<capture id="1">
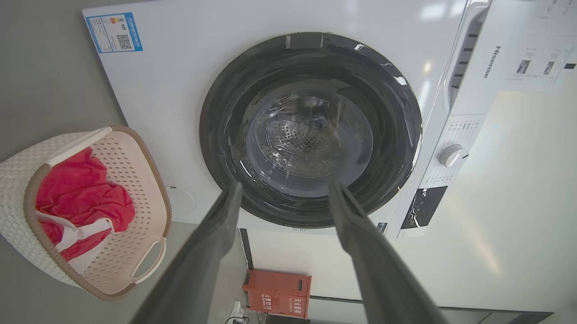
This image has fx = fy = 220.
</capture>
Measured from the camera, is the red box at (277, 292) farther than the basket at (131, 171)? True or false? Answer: True.
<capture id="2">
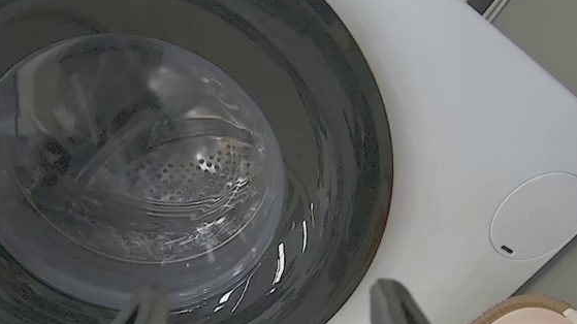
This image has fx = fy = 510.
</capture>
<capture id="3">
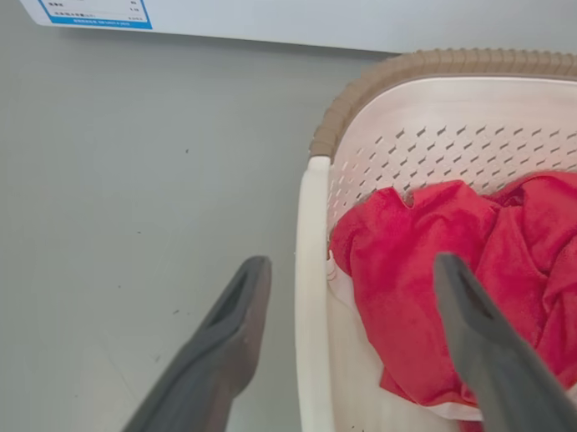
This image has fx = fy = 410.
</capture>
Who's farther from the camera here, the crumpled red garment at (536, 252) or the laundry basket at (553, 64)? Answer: Between the crumpled red garment at (536, 252) and the laundry basket at (553, 64), the one lying at greater depth is the crumpled red garment.
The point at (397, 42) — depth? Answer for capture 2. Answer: From the lens, the point at (397, 42) is about 0.496 m away.
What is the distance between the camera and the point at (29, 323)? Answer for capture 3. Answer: The depth at the point at (29, 323) is 0.299 m.
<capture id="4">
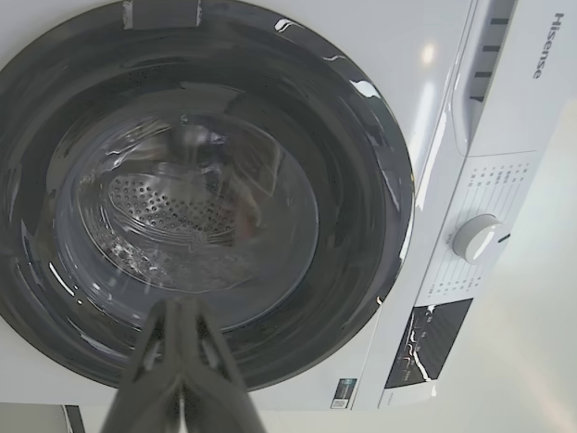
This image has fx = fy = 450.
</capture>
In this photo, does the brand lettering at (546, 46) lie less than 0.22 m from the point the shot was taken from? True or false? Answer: False.
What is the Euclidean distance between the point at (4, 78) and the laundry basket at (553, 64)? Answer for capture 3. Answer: From the point at (4, 78) to the laundry basket at (553, 64) it is 0.389 m.
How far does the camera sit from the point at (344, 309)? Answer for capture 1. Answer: The photo places the point at (344, 309) at a depth of 2.006 m.
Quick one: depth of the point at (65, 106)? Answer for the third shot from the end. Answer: The photo places the point at (65, 106) at a depth of 0.509 m.
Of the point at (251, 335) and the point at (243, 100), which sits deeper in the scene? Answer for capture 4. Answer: Of the two, the point at (251, 335) and the point at (243, 100), the farther is the point at (251, 335).
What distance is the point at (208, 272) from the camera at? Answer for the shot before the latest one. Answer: The distance from the camera to the point at (208, 272) is 0.314 m.
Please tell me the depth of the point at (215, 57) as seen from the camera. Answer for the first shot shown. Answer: The point at (215, 57) has a depth from the camera of 0.465 m.
